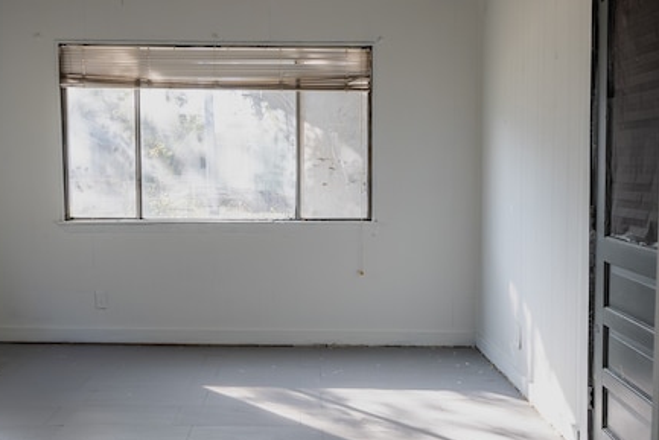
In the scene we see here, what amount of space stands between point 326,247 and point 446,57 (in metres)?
1.64

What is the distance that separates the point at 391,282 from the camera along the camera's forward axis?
5899 mm

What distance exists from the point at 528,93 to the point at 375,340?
221 cm

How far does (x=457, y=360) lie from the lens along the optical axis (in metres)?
5.50

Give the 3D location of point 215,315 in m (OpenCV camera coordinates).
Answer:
(-0.86, 0.72, 5.89)

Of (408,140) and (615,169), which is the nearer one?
(615,169)

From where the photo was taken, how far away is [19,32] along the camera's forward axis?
5710 mm

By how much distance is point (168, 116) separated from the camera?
5.84 m

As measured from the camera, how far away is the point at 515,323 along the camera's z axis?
16.1ft

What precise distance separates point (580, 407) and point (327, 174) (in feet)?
9.03

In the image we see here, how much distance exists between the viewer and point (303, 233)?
5.86 m

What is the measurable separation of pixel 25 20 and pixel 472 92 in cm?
329

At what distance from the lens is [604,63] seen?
3516mm

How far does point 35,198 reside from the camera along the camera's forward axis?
5785 mm

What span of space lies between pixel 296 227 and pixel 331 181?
431mm

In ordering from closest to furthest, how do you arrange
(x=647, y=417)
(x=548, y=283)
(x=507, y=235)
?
(x=647, y=417) < (x=548, y=283) < (x=507, y=235)

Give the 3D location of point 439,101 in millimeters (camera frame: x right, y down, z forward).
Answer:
(796, -863, 5847)

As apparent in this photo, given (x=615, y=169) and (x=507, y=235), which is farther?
(x=507, y=235)

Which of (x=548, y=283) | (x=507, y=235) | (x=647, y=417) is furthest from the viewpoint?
(x=507, y=235)

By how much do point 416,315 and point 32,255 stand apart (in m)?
2.90

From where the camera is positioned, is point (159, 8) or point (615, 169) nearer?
point (615, 169)

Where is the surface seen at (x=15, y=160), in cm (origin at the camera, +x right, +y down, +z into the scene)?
(-231, -44, 577)

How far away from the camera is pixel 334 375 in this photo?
5.08 m
